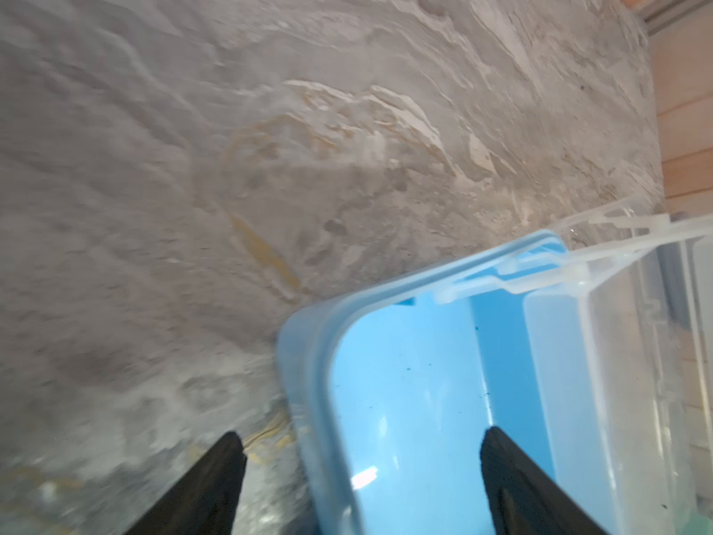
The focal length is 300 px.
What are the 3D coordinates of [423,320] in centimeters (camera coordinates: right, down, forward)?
(4.4, 3.3, 19.4)

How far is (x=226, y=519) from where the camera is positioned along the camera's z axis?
81 millimetres

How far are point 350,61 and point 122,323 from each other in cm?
17.7

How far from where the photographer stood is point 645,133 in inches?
16.48

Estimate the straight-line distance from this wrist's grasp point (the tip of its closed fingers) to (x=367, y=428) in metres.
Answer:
0.082

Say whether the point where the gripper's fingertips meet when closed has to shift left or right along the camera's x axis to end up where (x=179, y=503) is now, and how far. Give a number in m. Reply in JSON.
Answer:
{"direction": "left", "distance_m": 0.040}

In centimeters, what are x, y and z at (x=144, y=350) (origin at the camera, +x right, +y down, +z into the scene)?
(-8.8, 3.3, 12.6)

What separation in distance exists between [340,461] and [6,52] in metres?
0.178

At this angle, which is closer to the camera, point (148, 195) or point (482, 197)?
point (148, 195)

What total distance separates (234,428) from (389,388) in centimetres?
8.6

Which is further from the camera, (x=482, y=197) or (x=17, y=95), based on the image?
(x=482, y=197)

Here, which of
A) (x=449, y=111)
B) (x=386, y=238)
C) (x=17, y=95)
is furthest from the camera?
(x=449, y=111)

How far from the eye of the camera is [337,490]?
0.086m

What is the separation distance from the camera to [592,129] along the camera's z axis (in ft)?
1.110

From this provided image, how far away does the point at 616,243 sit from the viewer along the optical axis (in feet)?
0.472

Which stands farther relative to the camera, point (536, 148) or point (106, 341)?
point (536, 148)

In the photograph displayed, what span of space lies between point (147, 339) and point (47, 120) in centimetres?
8.6

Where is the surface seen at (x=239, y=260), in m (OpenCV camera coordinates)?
(-0.056, -0.003, 0.146)

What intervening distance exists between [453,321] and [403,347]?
4.6cm

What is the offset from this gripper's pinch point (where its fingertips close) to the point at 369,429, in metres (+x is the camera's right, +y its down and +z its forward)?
(0.007, 0.033, 0.076)

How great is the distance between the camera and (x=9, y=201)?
0.363 ft

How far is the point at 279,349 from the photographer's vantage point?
147 millimetres

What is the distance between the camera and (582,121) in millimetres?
328

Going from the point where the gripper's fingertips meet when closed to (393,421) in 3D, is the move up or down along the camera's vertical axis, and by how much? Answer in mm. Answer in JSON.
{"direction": "down", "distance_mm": 33}

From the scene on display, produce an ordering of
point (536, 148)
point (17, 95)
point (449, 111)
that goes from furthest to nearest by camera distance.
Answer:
point (536, 148) → point (449, 111) → point (17, 95)

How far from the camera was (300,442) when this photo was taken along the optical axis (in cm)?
15.3

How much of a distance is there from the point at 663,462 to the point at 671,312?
0.190m
